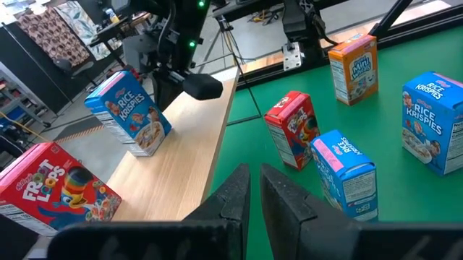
Give me the depth of the red cereal box @ column 55, row 196. (Unit: meters) A rough figure will do.
Answer: 0.26 meters
The orange cereal box @ column 352, row 56 — real length, in meters? A rough figure will do.
Answer: 0.13 meters
Can you estimate how wide the orange cereal box @ column 352, row 56 actually is, in meters? A rough figure will do.
Answer: 0.08 meters
